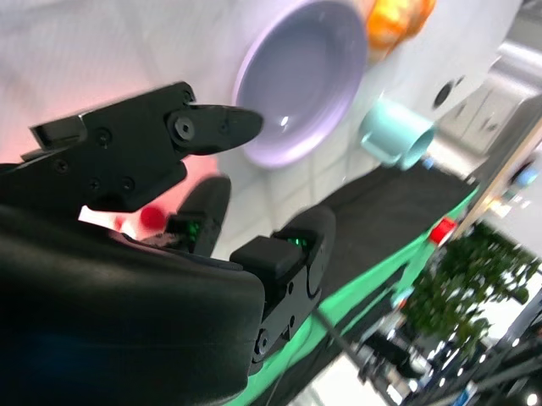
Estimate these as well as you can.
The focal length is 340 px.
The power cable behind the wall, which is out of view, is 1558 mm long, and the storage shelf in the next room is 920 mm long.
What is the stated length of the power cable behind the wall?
The power cable is stated to be 1558 mm long.

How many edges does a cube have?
A cube has twelve edges.

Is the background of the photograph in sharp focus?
No, it is noticeably blurred.

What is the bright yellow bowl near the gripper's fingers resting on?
The bowl is lavender, not yellow; it rests on a white surface.

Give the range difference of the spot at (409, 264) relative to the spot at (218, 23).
It's 34.4 in deeper.

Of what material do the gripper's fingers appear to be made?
Black plastic, apparently.

